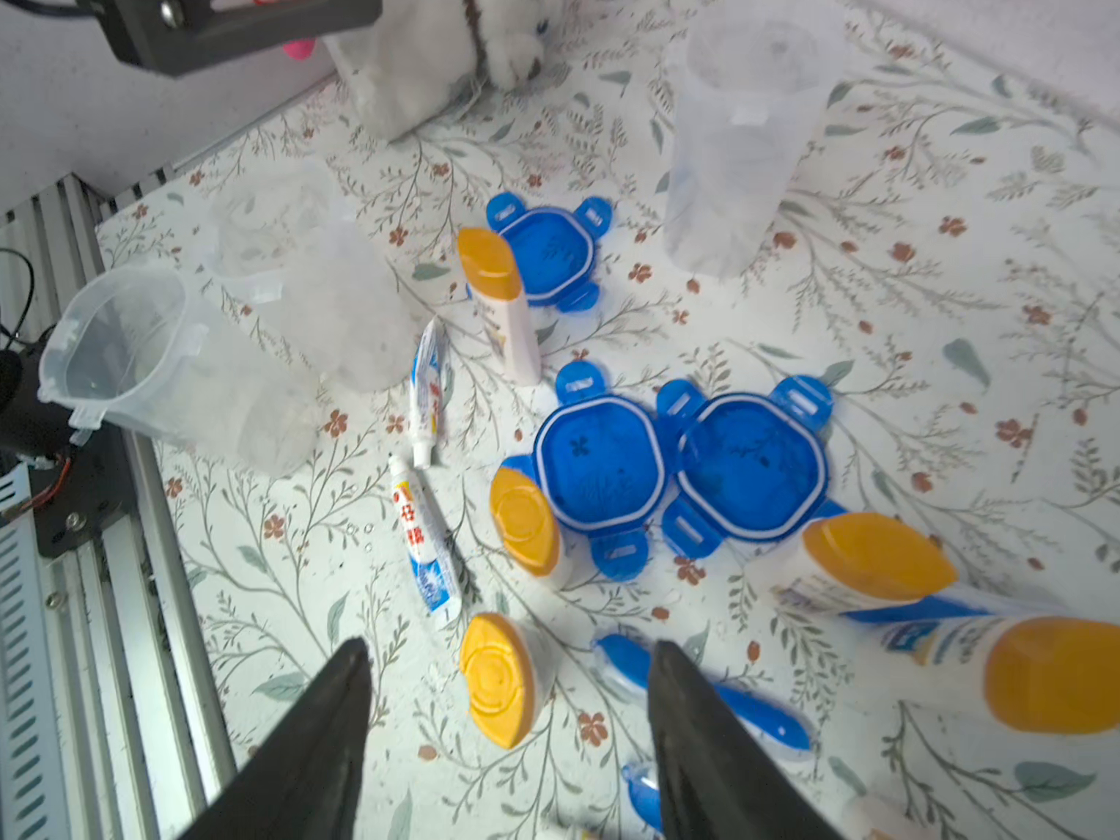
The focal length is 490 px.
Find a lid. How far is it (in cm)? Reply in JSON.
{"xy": [497, 667], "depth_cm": 17.6}
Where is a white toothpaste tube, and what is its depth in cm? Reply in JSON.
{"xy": [424, 533], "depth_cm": 30.6}
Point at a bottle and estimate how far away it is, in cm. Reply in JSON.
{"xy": [487, 258], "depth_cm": 25.2}
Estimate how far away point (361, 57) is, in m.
0.41
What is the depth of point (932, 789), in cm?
23.2
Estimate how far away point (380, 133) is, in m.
0.45
